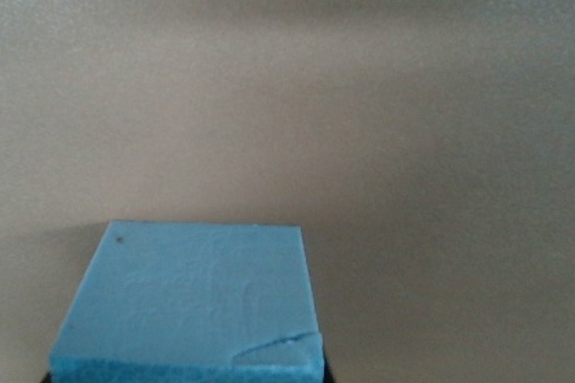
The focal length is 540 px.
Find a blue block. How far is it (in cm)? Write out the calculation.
Pixel: (186, 357)
Edges: (51, 365), (323, 365)
Apparent span = 323 - 51 = 272 px
Actual span ≈ 5.9 cm
Depth = focal length * actual span / apparent span = 540 * 5.9 / 272 = 11.7 cm
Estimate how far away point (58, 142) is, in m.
0.15
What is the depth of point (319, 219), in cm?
15.8
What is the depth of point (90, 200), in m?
0.16
